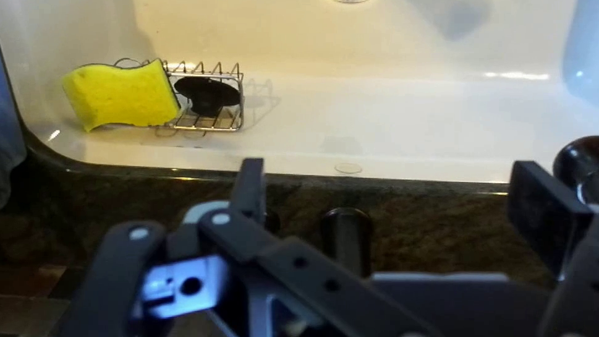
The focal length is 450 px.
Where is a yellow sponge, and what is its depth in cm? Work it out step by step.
Position in the image: (115, 95)
Edge pixels: (69, 99), (172, 90)
Size in pixels = sqrt((172 - 69)^2 + (99 - 90)^2) = 103 px
Real size: about 12.0 cm
Depth = focal length * real size / size in pixels = 450 * 12.0 / 103 = 52.4 cm
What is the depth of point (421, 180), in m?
0.494
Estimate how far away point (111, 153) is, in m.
0.527
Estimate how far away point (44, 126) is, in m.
0.516
